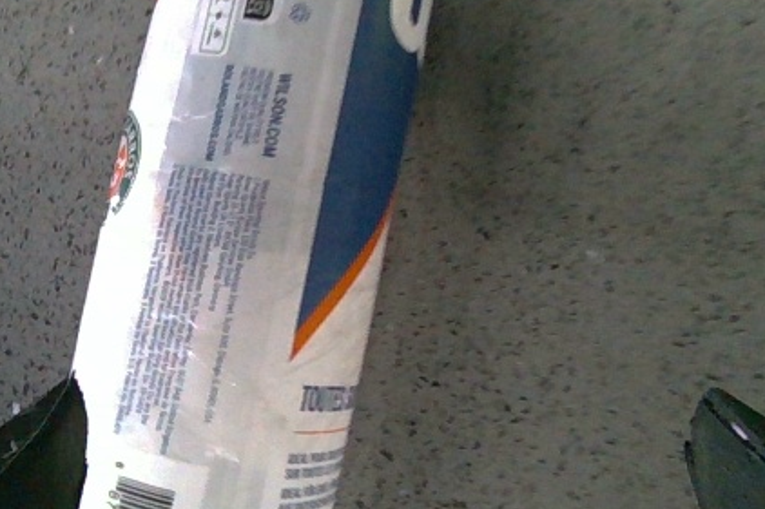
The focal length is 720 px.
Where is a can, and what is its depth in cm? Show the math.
Pixel: (240, 252)
Endpoints: (106, 210), (379, 264)
Size in the image = sqrt((379 - 106)**2 + (264 - 210)**2) = 278 px
Real size ~ 6.5 cm
Depth = focal length * real size / size in the image = 720 * 6.5 / 278 = 16.8 cm
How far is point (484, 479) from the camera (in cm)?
20.5
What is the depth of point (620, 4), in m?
0.213
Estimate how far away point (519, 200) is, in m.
0.212
